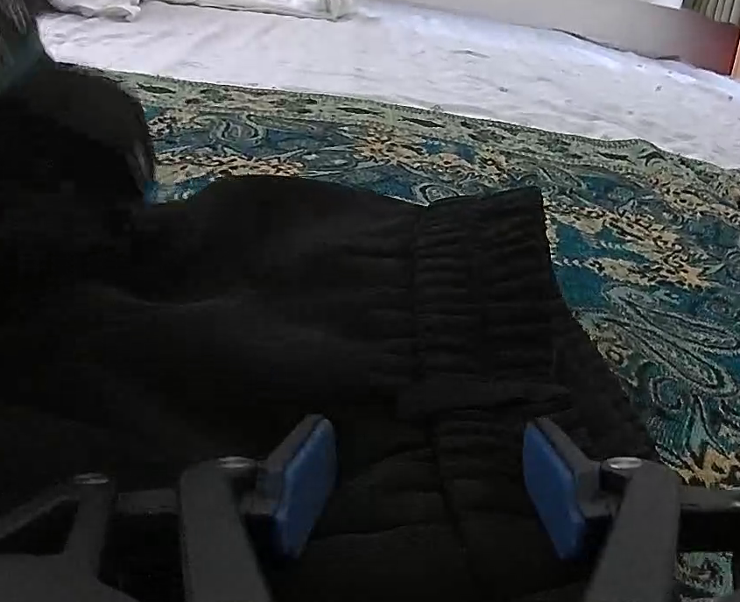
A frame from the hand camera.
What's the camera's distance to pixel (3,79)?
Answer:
I'd estimate 0.147 meters.
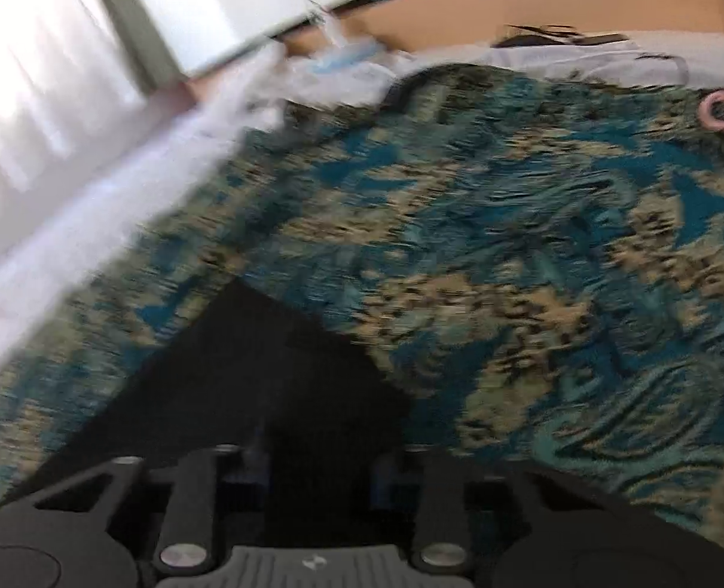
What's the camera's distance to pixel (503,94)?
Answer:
I'd estimate 0.342 meters.
